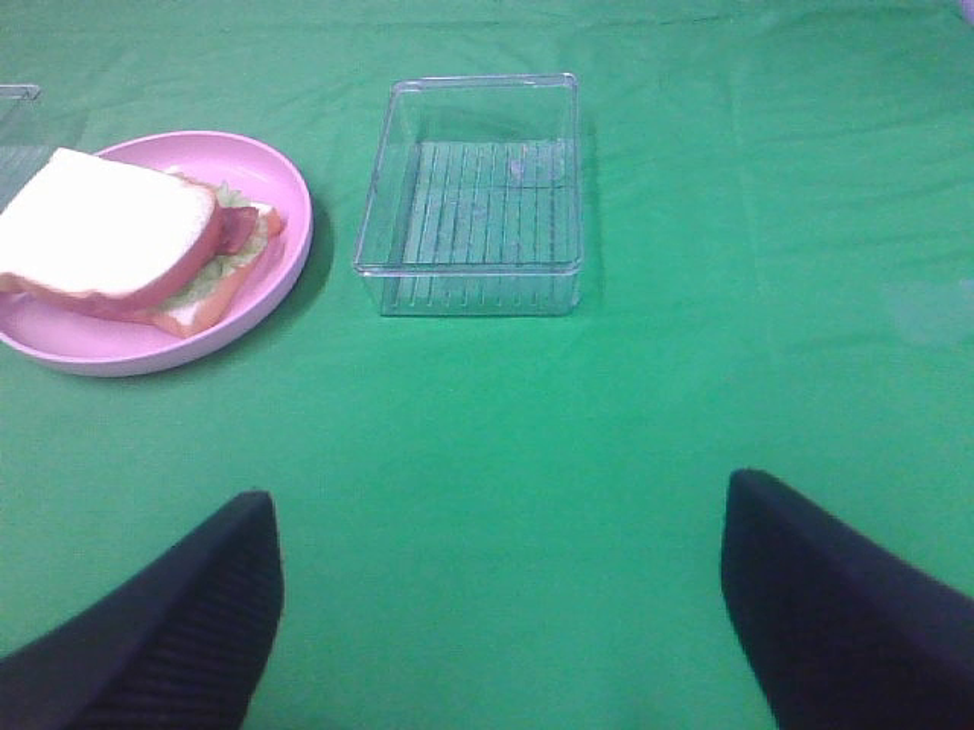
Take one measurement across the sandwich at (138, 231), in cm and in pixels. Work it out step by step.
True size: about 9.9 cm
Opposite edges: (118, 319), (153, 171)
Size in pixels = sqrt((153 - 118)^2 + (319 - 171)^2) = 152 px
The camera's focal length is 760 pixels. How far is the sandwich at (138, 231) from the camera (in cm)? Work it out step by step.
Distance = focal length * true size / size in pixels = 760 * 9.9 / 152 = 49.5 cm
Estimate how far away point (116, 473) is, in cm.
41.2
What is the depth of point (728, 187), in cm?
52.3
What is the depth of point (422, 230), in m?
0.516
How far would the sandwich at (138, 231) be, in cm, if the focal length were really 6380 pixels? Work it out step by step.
Distance = focal length * true size / size in pixels = 6380 * 9.9 / 152 = 415.5 cm
